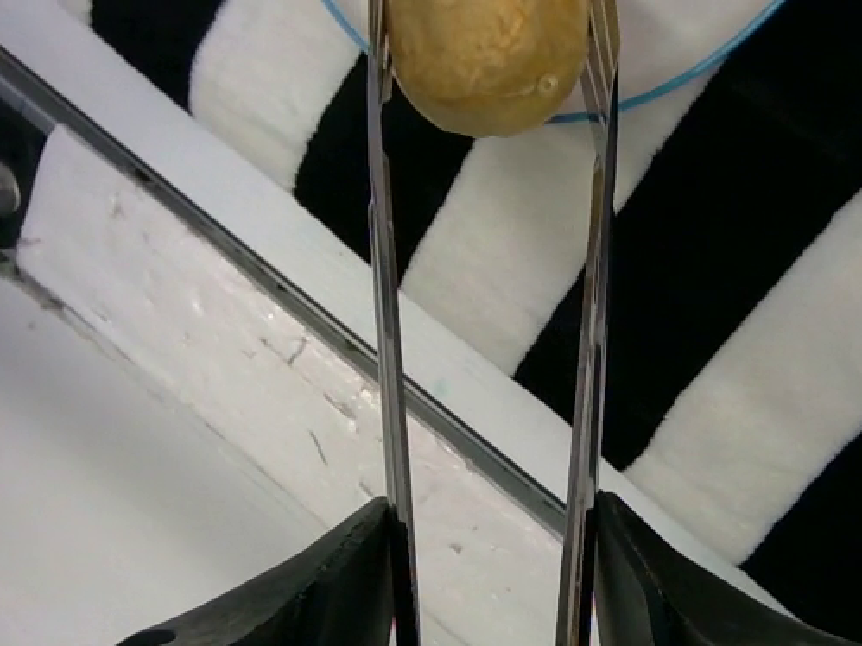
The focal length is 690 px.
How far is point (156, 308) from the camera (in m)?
0.344
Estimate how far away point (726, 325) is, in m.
0.248
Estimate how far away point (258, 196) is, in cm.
30.0
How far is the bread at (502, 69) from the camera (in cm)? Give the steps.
Physical size: about 4.8 cm
Edge pixels: (391, 69), (581, 69)
Size in pixels = 581 - 391 = 190 px
Depth = focal length * physical size / size in pixels = 690 * 4.8 / 190 = 17.4 cm
